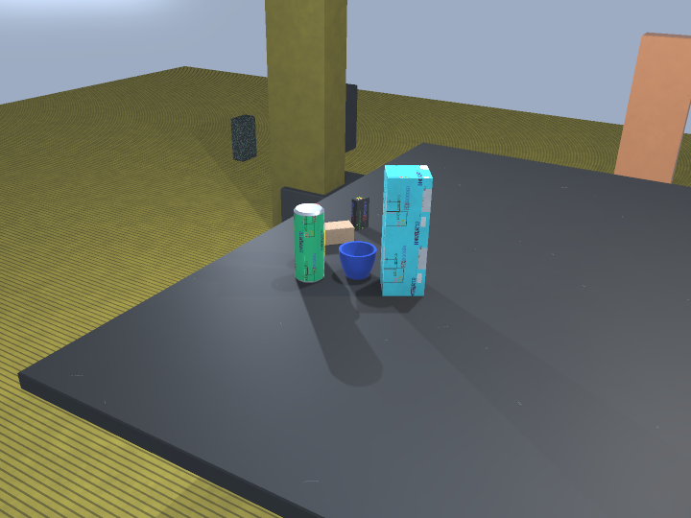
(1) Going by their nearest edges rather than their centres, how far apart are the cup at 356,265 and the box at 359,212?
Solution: 164 mm
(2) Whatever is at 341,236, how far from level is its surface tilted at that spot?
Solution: 90°
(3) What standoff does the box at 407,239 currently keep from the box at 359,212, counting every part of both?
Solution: 219 mm
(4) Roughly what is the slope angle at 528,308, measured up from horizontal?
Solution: 0°
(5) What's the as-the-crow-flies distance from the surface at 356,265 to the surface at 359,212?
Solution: 235 mm
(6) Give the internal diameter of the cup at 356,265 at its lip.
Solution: 59 mm
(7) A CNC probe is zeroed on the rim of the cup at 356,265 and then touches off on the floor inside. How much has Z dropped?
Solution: 48 mm
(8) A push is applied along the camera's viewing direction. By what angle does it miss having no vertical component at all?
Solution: 26°
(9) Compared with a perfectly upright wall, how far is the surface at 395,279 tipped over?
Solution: 0°
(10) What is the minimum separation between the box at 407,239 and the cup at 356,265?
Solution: 11 mm
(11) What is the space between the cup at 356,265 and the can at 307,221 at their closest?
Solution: 27 mm
